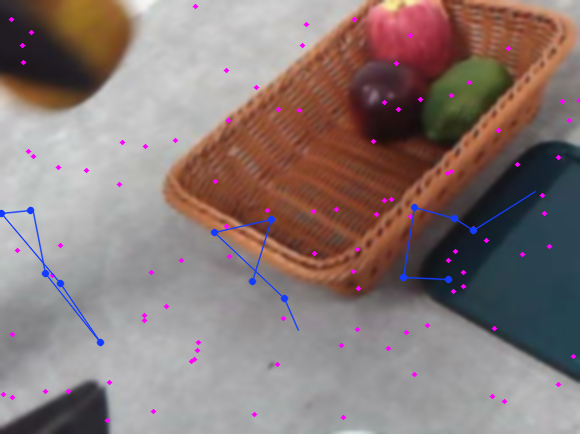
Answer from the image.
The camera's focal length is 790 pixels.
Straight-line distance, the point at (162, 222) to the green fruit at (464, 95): 26.2cm.
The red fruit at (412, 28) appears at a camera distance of 60.7cm.
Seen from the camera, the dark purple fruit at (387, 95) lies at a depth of 57.6cm.
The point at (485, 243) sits 52.7cm from the camera.
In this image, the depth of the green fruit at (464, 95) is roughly 55.2cm.
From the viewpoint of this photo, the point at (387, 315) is 51.7cm away.
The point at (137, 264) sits 62.8cm from the camera.
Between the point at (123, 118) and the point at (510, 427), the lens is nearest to the point at (510, 427).
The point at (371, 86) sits 58.0cm from the camera.
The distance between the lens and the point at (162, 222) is 65.3cm.
